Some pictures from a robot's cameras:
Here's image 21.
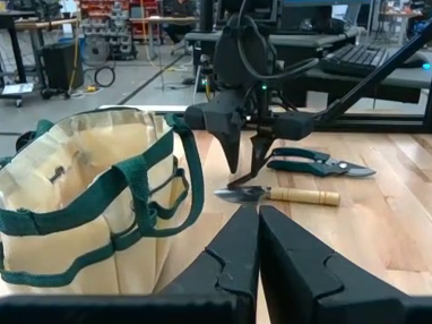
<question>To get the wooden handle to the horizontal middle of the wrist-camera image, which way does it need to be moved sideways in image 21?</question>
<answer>Left.</answer>
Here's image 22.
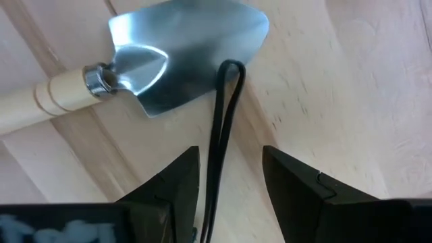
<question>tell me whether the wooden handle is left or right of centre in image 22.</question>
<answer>Left.</answer>
